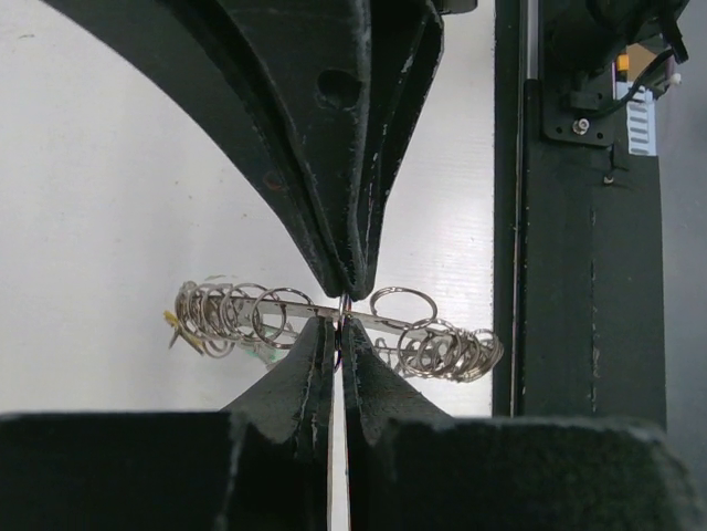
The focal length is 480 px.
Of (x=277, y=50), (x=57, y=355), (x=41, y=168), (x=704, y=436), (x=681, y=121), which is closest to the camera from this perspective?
(x=277, y=50)

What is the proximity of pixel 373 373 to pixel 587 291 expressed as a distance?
0.38 meters

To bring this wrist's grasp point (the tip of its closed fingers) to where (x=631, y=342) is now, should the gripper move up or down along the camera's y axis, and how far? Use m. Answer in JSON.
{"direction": "down", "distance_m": 0.047}

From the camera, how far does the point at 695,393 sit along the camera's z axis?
0.42 metres

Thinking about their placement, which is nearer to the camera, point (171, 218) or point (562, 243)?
point (171, 218)

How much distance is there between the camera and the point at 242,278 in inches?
15.32

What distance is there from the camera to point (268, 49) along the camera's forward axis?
0.258 feet

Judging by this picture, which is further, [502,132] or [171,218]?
[502,132]

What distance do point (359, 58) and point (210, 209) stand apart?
339mm

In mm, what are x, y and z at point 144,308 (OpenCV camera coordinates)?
(-166, 34, 376)

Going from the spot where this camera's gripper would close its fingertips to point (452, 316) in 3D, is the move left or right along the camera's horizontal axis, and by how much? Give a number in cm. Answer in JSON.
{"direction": "right", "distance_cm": 8.7}

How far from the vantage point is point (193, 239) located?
1.280 ft

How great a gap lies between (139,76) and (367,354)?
1.313 ft

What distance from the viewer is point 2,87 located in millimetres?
394

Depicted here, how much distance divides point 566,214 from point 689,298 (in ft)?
0.45

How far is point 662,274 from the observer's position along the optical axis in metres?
0.43

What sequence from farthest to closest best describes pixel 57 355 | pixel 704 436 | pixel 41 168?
pixel 704 436
pixel 41 168
pixel 57 355

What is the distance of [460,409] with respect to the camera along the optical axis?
0.39 meters

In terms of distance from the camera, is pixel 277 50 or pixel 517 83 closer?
pixel 277 50

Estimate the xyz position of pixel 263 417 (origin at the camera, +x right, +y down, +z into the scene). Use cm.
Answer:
(-1.4, 2.3, 7.3)

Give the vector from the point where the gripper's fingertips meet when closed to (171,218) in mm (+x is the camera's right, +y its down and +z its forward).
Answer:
(-145, -58, 242)

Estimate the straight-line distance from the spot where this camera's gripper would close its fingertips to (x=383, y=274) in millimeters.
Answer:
255

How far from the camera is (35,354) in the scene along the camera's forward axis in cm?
36.0

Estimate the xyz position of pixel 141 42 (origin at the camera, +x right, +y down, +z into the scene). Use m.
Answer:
(-0.036, -0.038, 0.081)

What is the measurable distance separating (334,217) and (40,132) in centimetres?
38.7

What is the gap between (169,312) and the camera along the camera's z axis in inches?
14.85

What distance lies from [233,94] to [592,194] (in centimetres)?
42.3
